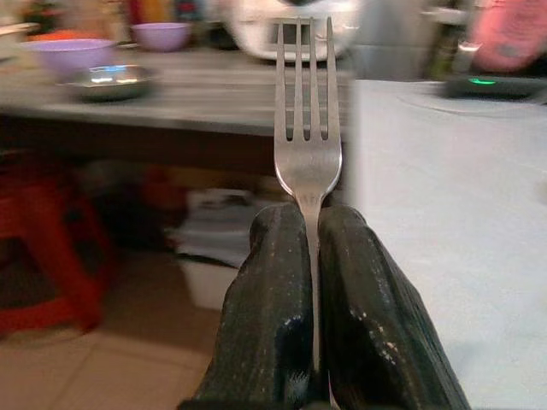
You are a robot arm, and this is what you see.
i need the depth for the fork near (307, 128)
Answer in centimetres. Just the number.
12.2
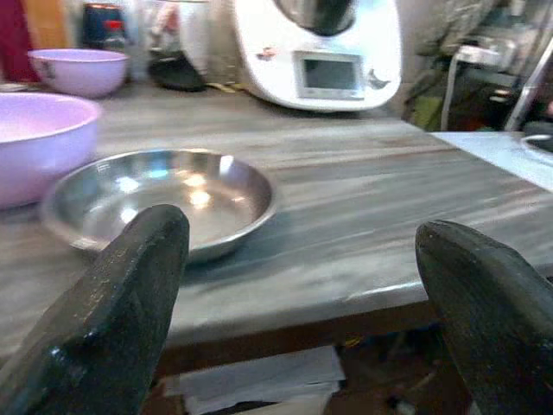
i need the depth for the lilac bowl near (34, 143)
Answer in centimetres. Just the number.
22.5
